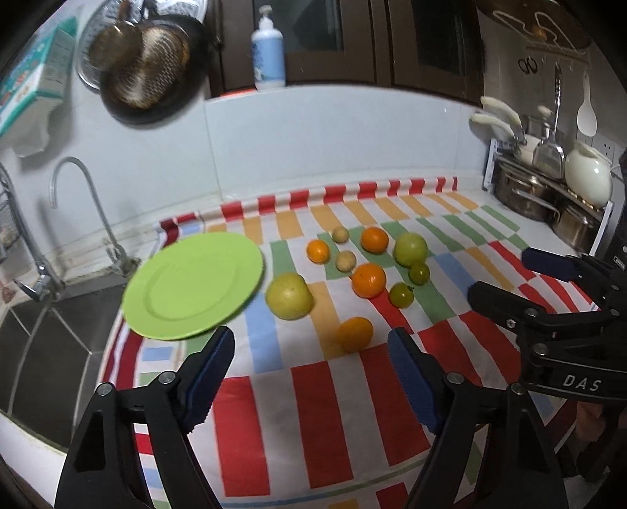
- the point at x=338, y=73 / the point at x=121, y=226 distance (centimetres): 59
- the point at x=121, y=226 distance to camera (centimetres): 41
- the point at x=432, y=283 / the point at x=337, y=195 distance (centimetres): 28
